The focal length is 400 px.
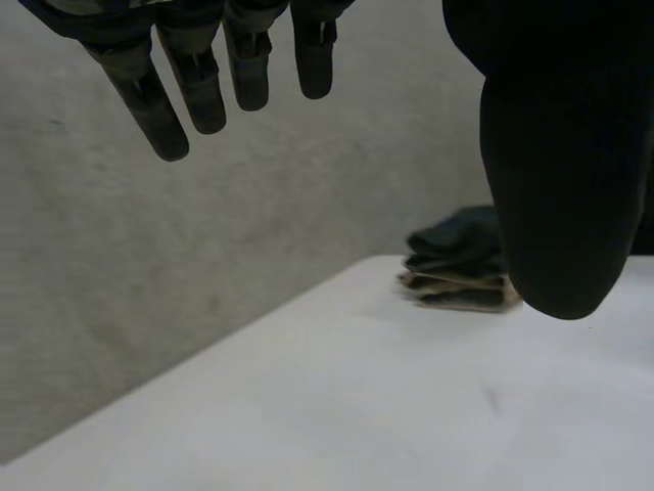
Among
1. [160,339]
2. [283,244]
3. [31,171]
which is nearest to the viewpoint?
[31,171]

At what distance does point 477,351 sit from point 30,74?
709mm

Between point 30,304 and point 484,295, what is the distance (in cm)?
65.0

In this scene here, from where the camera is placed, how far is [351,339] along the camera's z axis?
0.612 m

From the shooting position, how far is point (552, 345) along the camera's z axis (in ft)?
1.529

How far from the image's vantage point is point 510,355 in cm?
46.9

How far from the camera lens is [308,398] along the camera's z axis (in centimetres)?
49.0

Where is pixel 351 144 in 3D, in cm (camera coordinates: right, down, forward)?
(5.7, -25.8, 99.5)

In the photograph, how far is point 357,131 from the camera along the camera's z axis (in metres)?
1.009

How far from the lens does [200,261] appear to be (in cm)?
73.0

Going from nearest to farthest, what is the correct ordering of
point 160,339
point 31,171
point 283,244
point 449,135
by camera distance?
point 31,171, point 160,339, point 283,244, point 449,135

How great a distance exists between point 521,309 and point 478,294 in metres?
0.063

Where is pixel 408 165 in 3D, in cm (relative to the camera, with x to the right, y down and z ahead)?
(23.1, -24.1, 115.6)

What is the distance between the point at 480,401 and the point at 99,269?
1.851 ft

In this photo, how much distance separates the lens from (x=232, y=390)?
0.558m

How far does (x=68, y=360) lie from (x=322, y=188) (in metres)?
0.590

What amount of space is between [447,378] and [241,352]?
359 millimetres

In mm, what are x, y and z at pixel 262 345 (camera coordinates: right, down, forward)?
(-112, 163, 681)

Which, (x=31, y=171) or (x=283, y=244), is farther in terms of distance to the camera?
(x=283, y=244)

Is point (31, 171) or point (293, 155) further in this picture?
point (293, 155)

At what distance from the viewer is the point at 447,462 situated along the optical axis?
0.342 m

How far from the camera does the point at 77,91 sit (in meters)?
0.594

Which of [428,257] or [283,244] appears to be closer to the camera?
[428,257]
